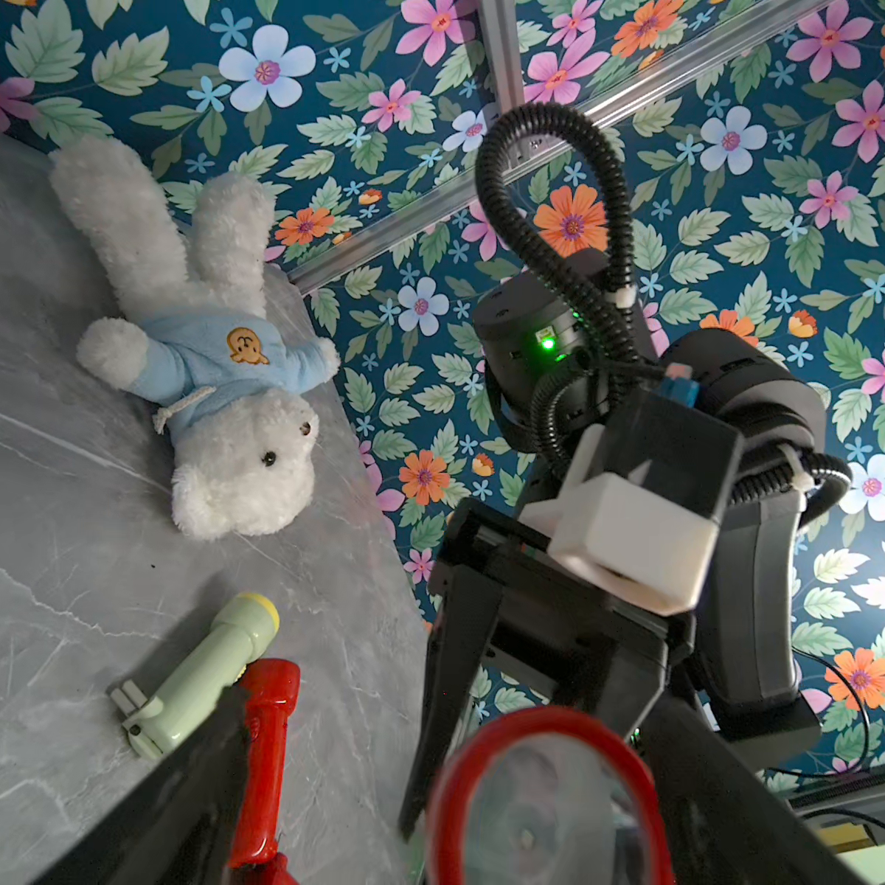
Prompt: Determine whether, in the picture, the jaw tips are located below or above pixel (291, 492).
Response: below

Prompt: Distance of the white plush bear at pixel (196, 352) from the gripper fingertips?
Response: 37.1 centimetres

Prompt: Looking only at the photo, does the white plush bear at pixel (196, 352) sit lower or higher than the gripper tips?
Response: higher

